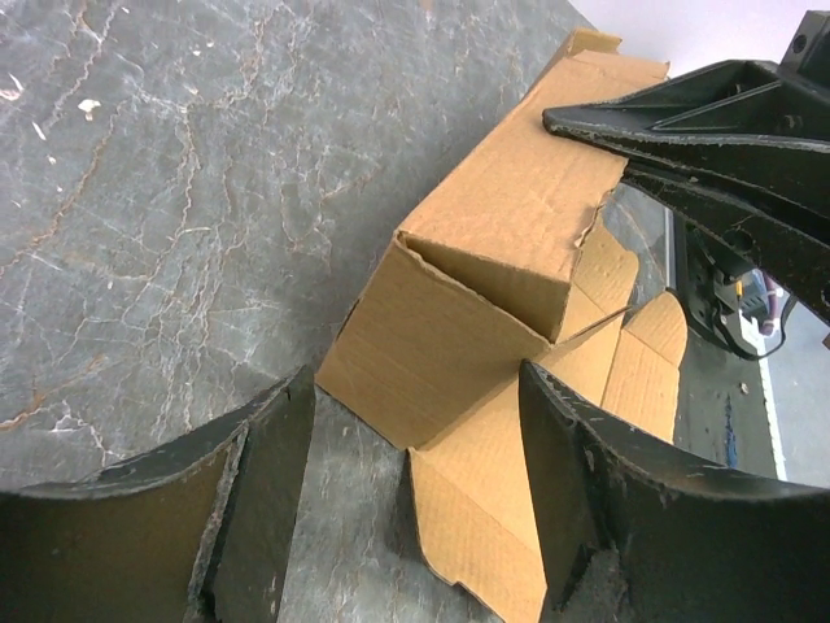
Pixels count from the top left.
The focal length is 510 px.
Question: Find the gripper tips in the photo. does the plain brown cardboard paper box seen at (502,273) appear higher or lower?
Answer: Higher.

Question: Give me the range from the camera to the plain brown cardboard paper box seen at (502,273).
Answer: About 12.7 cm.

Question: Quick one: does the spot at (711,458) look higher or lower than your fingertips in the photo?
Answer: Lower.

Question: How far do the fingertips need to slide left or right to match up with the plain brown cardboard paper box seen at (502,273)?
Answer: 2.2 cm right.

